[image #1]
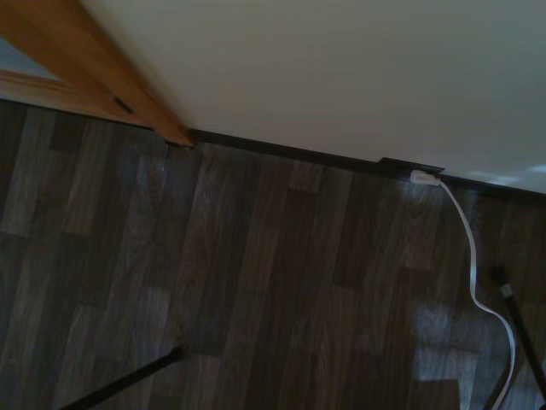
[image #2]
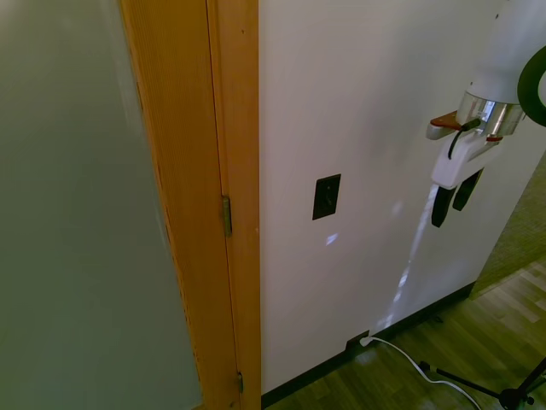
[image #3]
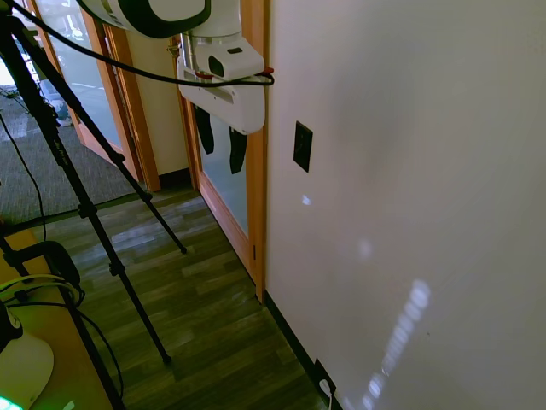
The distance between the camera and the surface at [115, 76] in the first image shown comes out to seven hundred fifty-nine millimetres.
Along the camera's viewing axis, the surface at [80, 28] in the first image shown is five hundred eighty-four millimetres out.
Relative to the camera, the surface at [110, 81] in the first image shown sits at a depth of seven hundred ninety-three millimetres.
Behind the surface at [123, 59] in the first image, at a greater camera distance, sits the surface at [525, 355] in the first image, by five hundred two millimetres.
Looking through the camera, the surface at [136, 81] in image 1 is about seven hundred ninety-two millimetres away.
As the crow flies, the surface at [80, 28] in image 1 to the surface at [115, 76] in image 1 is one hundred seventy-six millimetres.
